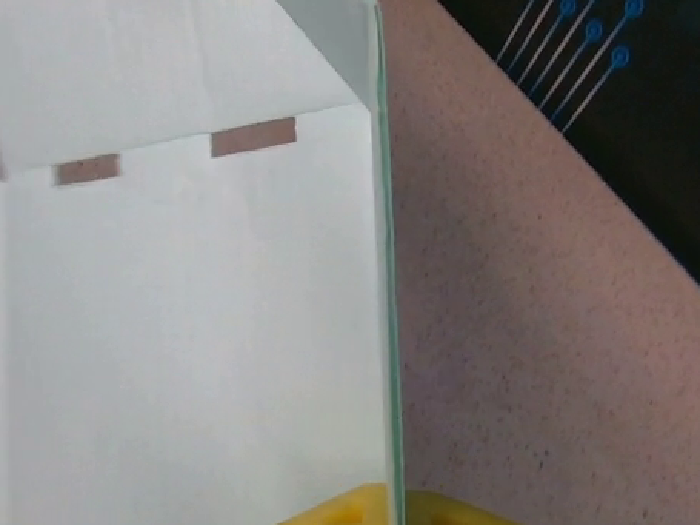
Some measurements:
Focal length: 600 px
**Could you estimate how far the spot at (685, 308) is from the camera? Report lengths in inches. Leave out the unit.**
19.9

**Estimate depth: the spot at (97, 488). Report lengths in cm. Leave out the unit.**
11.1

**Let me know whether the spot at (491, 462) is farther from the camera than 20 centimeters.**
Yes

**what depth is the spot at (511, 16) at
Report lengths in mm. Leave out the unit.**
643

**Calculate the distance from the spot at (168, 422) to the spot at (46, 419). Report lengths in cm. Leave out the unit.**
2.9

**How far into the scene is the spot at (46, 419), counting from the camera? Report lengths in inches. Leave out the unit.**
4.7

